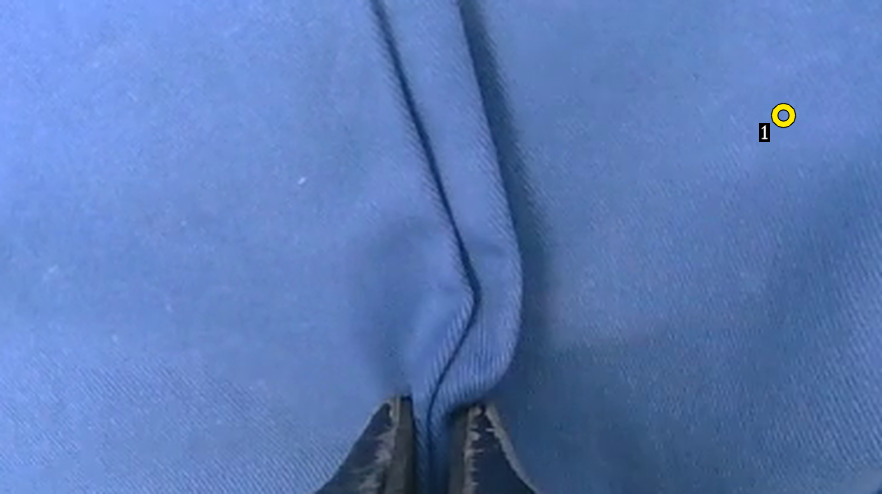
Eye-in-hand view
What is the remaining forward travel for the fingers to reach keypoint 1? 1.2 centimeters
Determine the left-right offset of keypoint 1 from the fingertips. 4.6 centimeters to the right
